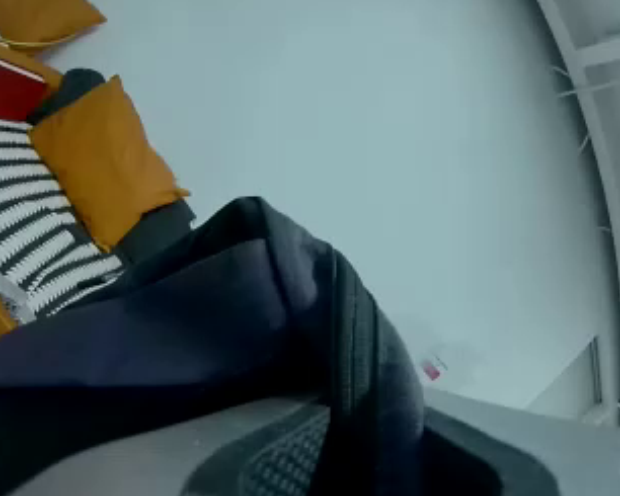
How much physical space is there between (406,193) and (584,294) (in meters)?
1.871

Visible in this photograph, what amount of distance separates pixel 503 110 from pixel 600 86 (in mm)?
662

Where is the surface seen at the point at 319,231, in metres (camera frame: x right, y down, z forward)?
(0.040, -0.074, 1.391)

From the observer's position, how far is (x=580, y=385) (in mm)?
2298

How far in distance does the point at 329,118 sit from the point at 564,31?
4.710 ft

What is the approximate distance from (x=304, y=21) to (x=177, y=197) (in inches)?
35.88

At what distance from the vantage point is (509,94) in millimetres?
1344

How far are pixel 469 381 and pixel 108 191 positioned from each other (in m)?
2.223

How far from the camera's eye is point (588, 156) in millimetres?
1531

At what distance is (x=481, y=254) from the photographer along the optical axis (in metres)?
1.568

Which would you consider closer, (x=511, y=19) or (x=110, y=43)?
(x=110, y=43)

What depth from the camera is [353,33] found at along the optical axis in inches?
46.37

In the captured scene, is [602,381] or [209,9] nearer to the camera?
[209,9]

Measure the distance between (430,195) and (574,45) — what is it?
124.1cm

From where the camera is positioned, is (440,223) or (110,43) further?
(440,223)

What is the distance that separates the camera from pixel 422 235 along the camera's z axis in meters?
1.481

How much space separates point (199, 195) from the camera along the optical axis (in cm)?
127.2

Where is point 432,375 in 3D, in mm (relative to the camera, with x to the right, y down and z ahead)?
(664, 722, 1546)

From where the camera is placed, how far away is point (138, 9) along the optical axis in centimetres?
101.9

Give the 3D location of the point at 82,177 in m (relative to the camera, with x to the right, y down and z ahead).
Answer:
(-0.779, -0.230, 0.924)

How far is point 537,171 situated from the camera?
58.62 inches
